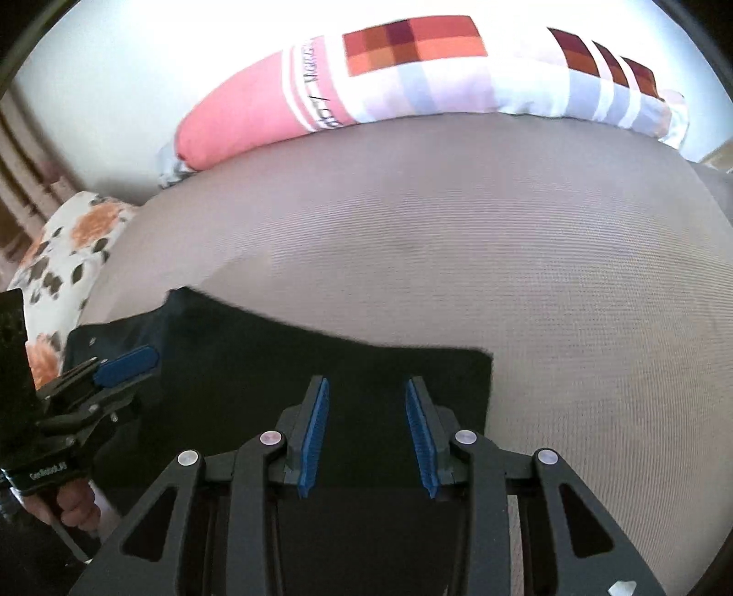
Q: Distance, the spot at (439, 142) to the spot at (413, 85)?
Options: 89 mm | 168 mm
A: 89 mm
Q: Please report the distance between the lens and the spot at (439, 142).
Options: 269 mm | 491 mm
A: 269 mm
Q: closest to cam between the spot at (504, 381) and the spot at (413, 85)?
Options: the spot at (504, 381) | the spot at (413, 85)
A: the spot at (504, 381)
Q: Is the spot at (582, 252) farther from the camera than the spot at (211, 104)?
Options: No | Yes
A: No
